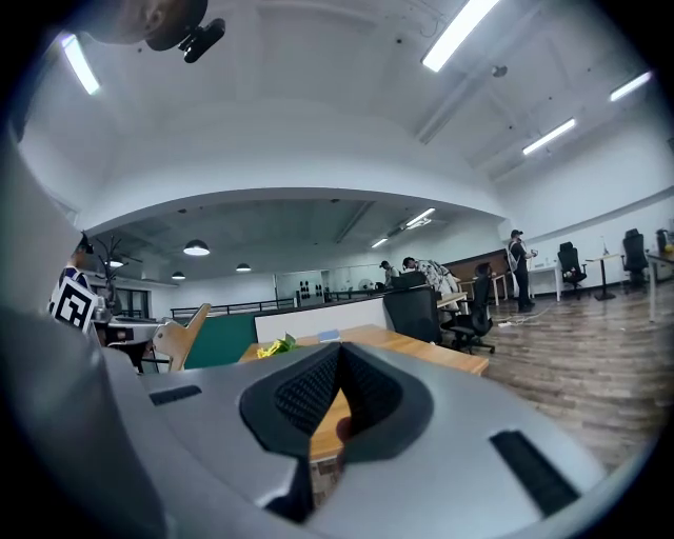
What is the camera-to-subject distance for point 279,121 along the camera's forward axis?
61.57 inches

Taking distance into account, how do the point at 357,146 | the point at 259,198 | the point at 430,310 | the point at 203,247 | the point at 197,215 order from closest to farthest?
the point at 430,310 < the point at 259,198 < the point at 357,146 < the point at 203,247 < the point at 197,215

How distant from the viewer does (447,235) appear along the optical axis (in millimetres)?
4678

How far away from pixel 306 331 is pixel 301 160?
171.9cm

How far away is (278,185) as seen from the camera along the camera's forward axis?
141.3cm

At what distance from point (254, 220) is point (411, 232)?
18.124ft

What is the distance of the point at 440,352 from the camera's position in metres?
0.605

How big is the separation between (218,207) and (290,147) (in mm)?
3115

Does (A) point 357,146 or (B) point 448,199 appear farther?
(B) point 448,199

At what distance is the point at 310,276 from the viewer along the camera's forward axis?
5.798 meters

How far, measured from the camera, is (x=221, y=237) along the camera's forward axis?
15.335ft

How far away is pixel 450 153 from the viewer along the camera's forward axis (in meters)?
2.478

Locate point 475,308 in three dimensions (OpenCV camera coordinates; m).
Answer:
(1.494, 0.491, 1.438)

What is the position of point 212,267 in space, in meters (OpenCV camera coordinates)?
(-4.558, 0.101, 4.710)

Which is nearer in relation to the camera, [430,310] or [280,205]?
[430,310]

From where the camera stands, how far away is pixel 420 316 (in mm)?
1340

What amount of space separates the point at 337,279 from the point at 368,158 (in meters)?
4.386

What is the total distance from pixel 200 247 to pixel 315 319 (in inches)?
115.26

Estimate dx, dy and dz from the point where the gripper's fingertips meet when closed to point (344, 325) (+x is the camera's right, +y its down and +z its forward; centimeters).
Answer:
(3.5, 46.3, 119.3)

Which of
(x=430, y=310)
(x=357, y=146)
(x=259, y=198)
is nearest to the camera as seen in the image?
(x=430, y=310)

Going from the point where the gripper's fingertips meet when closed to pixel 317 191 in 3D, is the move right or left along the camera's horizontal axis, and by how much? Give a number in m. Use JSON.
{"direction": "left", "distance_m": 0.246}

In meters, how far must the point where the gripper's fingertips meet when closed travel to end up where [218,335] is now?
1.403

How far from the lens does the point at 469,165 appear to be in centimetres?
263.7

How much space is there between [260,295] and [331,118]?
526.0 cm

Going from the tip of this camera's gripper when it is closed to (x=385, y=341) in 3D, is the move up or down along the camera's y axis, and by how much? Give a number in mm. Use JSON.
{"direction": "down", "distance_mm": 405}

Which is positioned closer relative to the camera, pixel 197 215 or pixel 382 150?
pixel 382 150

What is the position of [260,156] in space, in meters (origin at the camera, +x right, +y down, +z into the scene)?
(-0.879, -1.182, 1.422)
